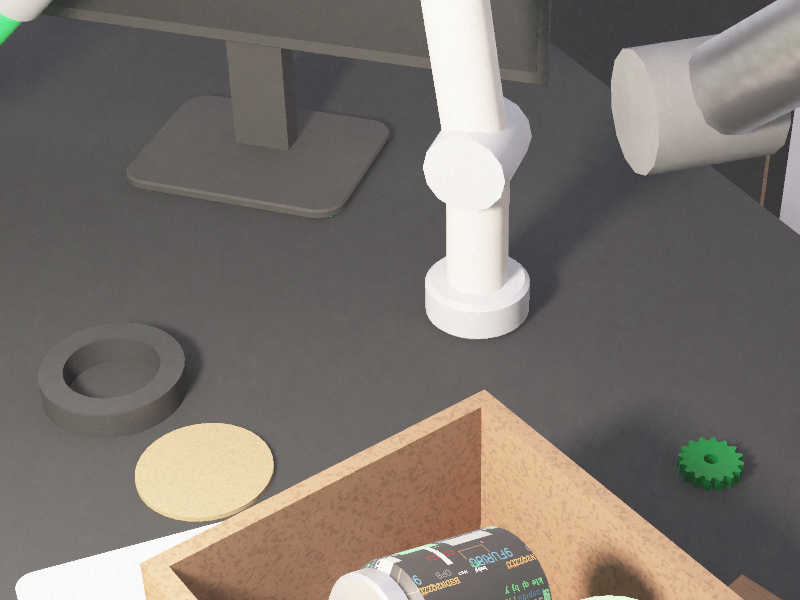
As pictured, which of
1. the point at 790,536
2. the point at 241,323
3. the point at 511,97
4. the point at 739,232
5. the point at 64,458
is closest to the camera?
the point at 790,536

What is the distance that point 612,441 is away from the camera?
47.20 inches

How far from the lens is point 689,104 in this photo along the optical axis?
3.862 ft

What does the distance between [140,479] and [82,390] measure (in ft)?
0.41

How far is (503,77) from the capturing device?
54.79 inches

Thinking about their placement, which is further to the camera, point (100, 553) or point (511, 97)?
point (511, 97)

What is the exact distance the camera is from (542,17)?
1345 mm

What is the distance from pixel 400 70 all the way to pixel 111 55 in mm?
313

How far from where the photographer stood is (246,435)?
120.9cm

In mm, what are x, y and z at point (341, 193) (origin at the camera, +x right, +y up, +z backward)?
(-54, 98, -1464)

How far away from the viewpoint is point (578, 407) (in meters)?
1.23

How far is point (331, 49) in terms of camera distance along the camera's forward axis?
1433 millimetres

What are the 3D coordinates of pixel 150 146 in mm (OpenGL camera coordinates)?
(-240, 148, -1540)

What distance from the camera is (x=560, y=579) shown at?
1.05 m

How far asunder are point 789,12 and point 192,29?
0.60m

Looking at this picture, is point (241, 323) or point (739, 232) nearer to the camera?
point (241, 323)

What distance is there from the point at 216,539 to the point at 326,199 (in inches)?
21.82

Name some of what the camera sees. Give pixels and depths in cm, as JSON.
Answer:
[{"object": "coaster", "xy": [204, 472], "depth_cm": 117.7}, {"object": "monitor", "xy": [264, 117], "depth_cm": 151.4}]
